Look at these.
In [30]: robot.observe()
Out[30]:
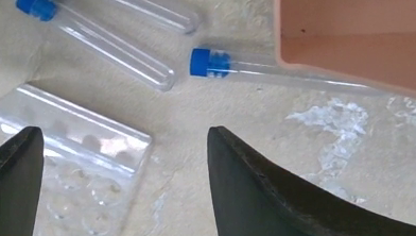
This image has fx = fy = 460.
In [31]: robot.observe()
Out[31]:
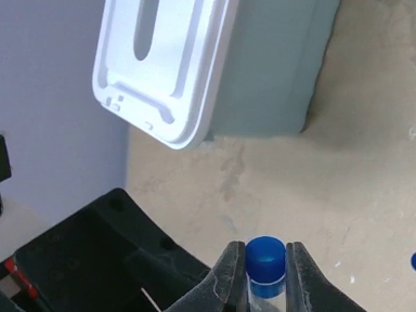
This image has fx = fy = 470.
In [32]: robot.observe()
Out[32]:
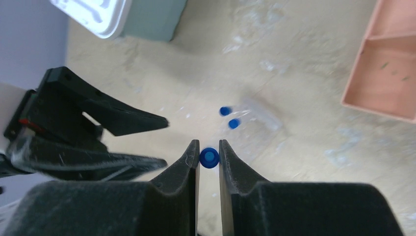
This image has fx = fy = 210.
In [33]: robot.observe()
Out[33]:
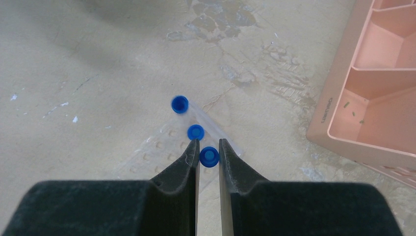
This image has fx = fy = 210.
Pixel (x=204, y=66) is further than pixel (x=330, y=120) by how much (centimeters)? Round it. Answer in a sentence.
That's about 4 cm.
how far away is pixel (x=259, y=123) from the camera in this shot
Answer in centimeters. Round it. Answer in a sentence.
The camera is 25 cm from pixel (x=259, y=123).
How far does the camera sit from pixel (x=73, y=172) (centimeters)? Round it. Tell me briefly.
Depth: 23 cm.
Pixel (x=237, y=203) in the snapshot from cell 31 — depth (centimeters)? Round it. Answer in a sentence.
It's about 57 cm away.
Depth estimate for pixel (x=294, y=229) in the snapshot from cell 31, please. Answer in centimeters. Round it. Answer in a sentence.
The depth is 49 cm.
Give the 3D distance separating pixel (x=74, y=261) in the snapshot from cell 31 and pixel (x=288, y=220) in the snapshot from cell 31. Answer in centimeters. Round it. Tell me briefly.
Around 31 cm.
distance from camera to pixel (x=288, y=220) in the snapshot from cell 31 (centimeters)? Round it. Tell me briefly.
Estimated at 50 cm.
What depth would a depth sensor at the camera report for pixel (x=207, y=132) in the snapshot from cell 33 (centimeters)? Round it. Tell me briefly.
25 cm or so.
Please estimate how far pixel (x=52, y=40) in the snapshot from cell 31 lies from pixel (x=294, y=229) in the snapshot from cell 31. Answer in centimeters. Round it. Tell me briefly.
Best guess: 54 cm.
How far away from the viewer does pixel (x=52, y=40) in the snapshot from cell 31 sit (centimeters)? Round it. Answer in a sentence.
That's 82 cm.
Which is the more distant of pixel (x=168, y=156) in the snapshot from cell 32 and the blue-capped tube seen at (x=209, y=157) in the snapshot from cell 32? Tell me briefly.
Probably pixel (x=168, y=156) in the snapshot from cell 32.
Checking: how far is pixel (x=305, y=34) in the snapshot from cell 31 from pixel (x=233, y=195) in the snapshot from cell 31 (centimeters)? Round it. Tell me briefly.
About 22 cm apart.
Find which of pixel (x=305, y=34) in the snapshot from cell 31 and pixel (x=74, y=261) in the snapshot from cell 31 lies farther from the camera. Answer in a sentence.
Pixel (x=305, y=34) in the snapshot from cell 31 is the more distant one.
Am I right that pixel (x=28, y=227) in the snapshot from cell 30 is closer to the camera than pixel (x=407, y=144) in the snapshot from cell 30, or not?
yes
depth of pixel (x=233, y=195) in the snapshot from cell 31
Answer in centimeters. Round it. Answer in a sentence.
Pixel (x=233, y=195) in the snapshot from cell 31 sits about 58 cm away.
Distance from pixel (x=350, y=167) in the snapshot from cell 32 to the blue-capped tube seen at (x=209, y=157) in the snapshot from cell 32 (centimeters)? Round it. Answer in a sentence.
The distance is about 27 cm.
